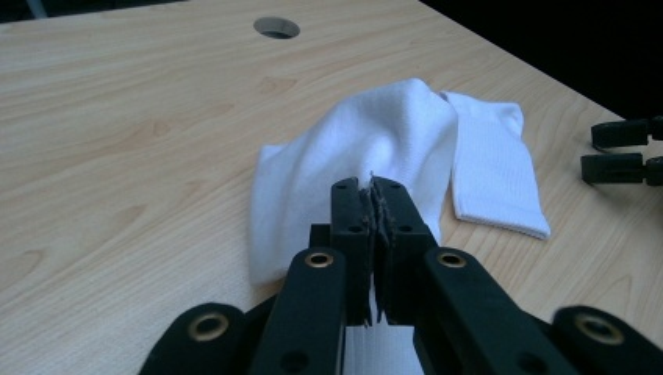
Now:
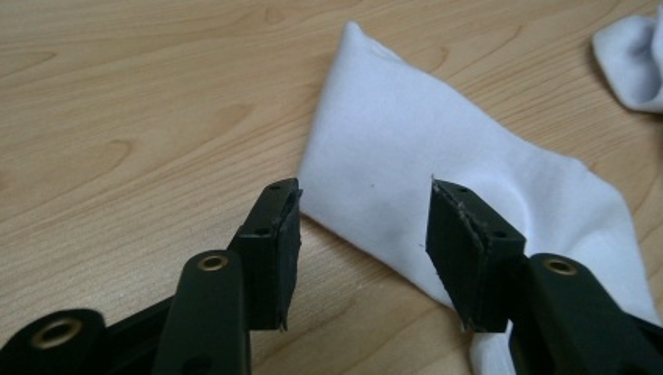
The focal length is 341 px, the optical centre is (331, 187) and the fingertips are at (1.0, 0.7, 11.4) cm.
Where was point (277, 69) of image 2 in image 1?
[164, 173]
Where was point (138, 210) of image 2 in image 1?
[50, 303]
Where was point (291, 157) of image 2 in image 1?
[178, 240]
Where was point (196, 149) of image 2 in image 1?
[98, 247]
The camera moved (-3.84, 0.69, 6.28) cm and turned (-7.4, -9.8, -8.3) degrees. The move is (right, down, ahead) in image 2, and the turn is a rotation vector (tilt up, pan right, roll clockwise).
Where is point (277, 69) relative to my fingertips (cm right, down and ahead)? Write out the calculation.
Same point in image 1: (164, 173)
Lens distortion: small
Without the rotation = (164, 173) rotated by (7.4, 9.8, 8.3) degrees = (236, 112)
Shift in y = 112 − 69 = 43 px
Pixels from centre = 112 − 187 = -75 px
Depth = (focal length × move down − pixels from centre × move ahead) ÷ shift = (341 × 0.69 − (-75) × 6.28) ÷ 43 = (235.29 − (-471)) ÷ 43 = 706.29 ÷ 43 = 16.4 cm
Right of the camera = (x − centre x) × depth ÷ focal length = (277 − 331) × 16.4 ÷ 341 = -2.6 cm
Down from the camera = (y − centre y) × depth ÷ focal length = (69 − 187) × 16.4 ÷ 341 = -5.7 cm
Offset = (right, down, depth) − fingertips = (-2.6, -5.7, 16.4) − (1.0, 0.7, 11.4) = (-3.6, -6.4, 5.0) cm
Between the fingers? no
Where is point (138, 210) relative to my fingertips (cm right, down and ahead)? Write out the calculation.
Same point in image 1: (50, 303)
Lens distortion: small
Without the rotation = (50, 303) rotated by (7.4, 9.8, 8.3) degrees = (133, 214)
Shift in x = 133 − 138 = -5 px, too small to triangulate
Estimated depth ≈ 12.1 cm
Right of the camera = (x − centre x) × depth ÷ focal length = (138 − 331) × 12.1 ÷ 341 = -6.8 cm
Down from the camera = (y − centre y) × depth ÷ focal length = (210 − 187) × 12.1 ÷ 341 = 0.8 cm
Offset = (right, down, depth) − fingertips = (-6.8, 0.8, 12.1) − (1.0, 0.7, 11.4) = (-7.8, 0.1, 0.7) cm
Between the fingers? no
